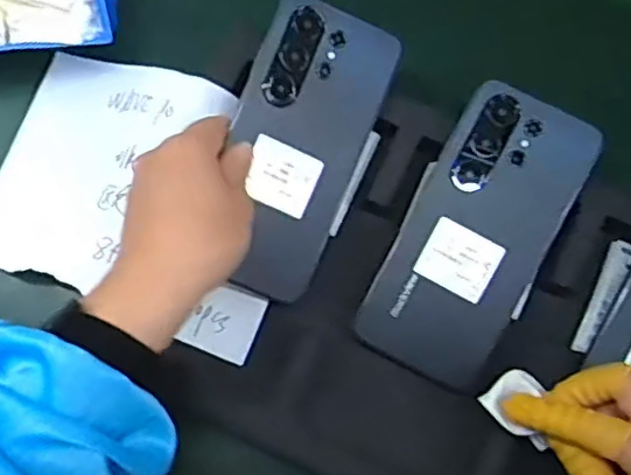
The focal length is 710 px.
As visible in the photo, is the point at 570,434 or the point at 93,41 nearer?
the point at 570,434

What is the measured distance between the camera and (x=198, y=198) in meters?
0.335

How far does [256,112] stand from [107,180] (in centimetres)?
9.6

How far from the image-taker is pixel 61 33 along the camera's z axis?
1.380 feet

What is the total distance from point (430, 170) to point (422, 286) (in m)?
0.069

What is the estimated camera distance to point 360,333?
1.353 feet

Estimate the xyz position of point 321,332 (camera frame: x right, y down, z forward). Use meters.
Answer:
(0.003, 0.054, 0.407)

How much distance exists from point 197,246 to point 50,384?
0.285 ft

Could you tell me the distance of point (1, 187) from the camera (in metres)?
0.438

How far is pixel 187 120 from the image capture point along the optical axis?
0.410 m

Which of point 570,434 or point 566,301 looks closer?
point 570,434

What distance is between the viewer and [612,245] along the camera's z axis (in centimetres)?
43.4

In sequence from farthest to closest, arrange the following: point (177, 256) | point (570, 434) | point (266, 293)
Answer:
point (266, 293)
point (570, 434)
point (177, 256)

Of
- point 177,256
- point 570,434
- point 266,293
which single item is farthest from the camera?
point 266,293

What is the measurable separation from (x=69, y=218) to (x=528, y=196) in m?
0.268

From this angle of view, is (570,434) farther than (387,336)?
No

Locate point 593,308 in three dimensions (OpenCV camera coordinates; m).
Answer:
(0.163, 0.042, 0.427)

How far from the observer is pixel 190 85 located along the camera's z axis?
420 millimetres

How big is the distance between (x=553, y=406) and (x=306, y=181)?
0.587 ft

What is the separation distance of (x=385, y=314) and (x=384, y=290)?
14 millimetres

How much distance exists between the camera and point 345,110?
1.394 feet

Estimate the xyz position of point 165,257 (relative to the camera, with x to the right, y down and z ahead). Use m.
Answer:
(-0.067, 0.009, 0.311)

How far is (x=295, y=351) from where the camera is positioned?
0.407 metres
